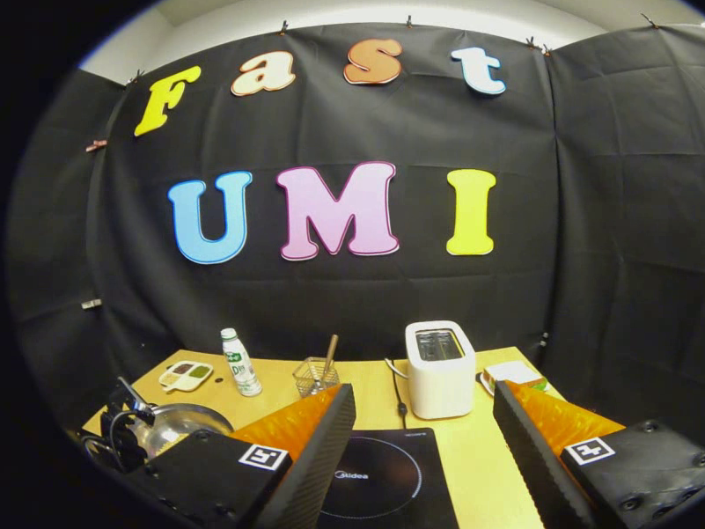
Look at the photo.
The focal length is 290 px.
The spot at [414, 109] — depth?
Roughly 0.790m from the viewpoint.
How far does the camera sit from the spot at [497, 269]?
It's roughly 0.856m from the lens.
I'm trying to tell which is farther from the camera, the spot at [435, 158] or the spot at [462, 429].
Probably the spot at [435, 158].
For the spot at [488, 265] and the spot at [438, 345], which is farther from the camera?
the spot at [488, 265]
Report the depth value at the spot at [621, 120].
Roughly 0.467m from the viewpoint.
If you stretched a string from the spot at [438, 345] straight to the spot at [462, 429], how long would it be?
About 0.210m apart.
